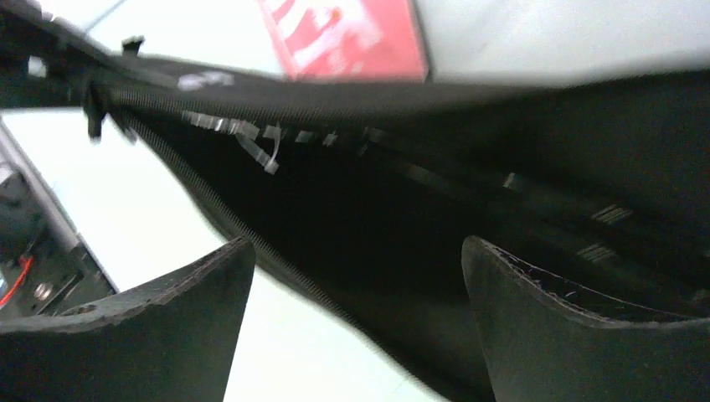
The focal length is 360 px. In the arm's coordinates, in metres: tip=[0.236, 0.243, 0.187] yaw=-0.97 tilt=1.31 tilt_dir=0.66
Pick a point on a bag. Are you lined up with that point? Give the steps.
Bag: pixel (402, 209)
Going straight down, the gripper lands at: (404, 307)
Gap right in the picture ≈ 0.004 m
Gap up in the picture ≈ 0.086 m
Picture right, in the arm's axes = (cos(yaw), sin(yaw)) = (cos(-0.97), sin(-0.97)) = (0.565, -0.825)
Picture up, in the arm's axes = (-sin(yaw), cos(yaw)) = (0.825, 0.565)
Move = gap right × picture right + gap up × picture up = 0.004 × (0.565, -0.825) + 0.086 × (0.825, 0.565) = (0.073, 0.045) m
New position = tip + move = (0.236, 0.243) + (0.073, 0.045) = (0.309, 0.288) m
Length of the move = √(0.073² + 0.045²) = 0.086 m
Lined up (within 0.02 m)? 0.086 ≥ 0.02, so no
